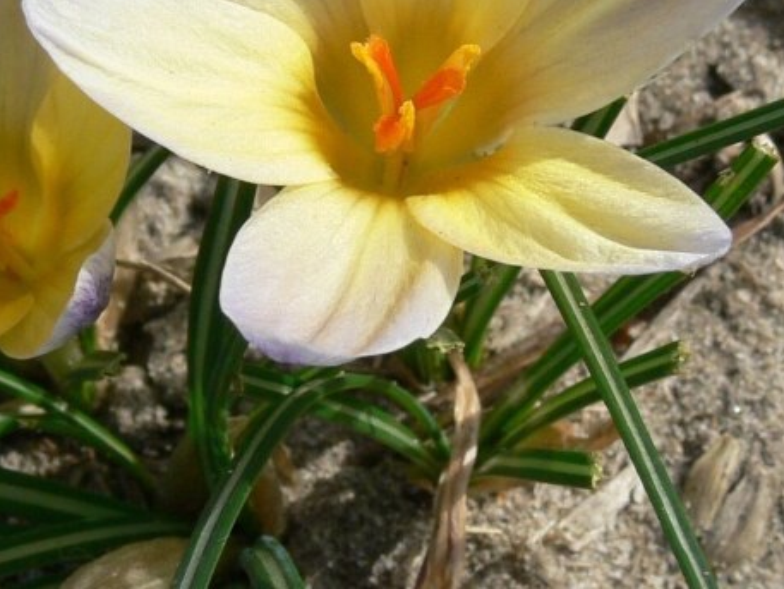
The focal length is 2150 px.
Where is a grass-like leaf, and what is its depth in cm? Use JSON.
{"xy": [215, 332], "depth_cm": 19.6}
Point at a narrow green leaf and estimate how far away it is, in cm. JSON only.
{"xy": [621, 301], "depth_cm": 19.8}
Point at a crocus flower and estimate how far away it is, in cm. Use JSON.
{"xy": [409, 14], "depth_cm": 19.5}
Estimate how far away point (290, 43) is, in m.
0.187
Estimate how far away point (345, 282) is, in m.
0.170
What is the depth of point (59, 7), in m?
0.167
